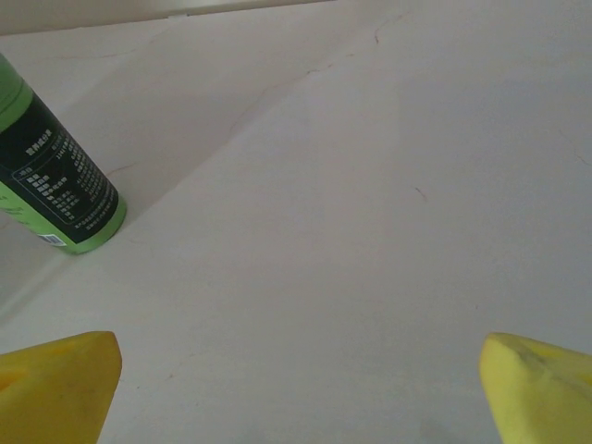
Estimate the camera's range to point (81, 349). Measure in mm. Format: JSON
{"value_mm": 80}
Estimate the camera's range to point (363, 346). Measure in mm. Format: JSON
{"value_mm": 158}
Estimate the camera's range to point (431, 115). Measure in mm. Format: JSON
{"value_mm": 238}
